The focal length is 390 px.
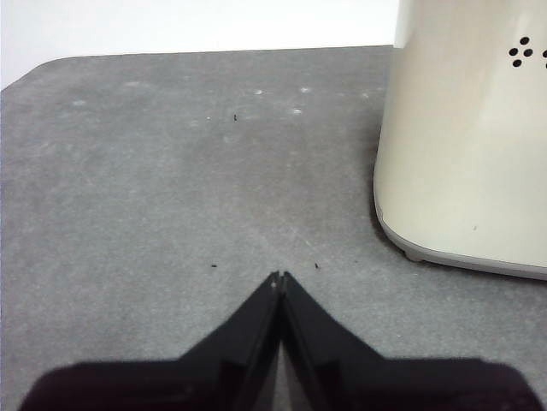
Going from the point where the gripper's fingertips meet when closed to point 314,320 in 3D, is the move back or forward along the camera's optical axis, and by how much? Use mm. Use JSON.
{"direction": "back", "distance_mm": 29}

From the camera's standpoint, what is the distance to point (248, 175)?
1.202ft

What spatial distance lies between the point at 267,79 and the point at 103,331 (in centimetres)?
43.5

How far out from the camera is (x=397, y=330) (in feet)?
0.74

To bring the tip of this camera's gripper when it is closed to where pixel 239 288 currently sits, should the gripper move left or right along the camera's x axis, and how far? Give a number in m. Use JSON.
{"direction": "left", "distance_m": 0.028}

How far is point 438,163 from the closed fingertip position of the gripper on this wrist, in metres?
0.13

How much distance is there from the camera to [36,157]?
41.0 centimetres

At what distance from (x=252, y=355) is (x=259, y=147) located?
0.34 metres

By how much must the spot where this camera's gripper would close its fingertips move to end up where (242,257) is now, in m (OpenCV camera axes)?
(-0.028, 0.007, 0.157)

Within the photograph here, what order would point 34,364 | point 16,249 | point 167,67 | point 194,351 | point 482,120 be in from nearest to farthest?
1. point 194,351
2. point 482,120
3. point 34,364
4. point 16,249
5. point 167,67

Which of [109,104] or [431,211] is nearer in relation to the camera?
[431,211]

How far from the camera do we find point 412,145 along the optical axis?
220mm

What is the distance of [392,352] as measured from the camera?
0.22 m

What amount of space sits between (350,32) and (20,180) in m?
0.56

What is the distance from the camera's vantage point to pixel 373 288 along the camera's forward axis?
252 mm

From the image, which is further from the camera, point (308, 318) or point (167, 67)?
point (167, 67)

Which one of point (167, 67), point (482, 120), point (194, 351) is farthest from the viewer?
point (167, 67)

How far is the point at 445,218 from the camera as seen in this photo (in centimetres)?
22.8

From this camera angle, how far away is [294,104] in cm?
49.1

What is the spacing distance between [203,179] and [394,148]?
18.8 cm

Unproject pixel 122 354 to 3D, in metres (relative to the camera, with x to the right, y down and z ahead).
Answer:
(-0.089, 0.085, 0.222)

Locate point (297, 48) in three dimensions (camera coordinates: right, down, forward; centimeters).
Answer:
(3.2, -27.8, 68.7)

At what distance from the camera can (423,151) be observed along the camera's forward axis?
8.49 inches

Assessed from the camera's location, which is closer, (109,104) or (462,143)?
(462,143)

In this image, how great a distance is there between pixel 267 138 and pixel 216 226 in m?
0.15

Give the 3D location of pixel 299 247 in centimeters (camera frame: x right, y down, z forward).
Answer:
(1.4, 3.0, 28.6)

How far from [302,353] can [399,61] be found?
187 mm
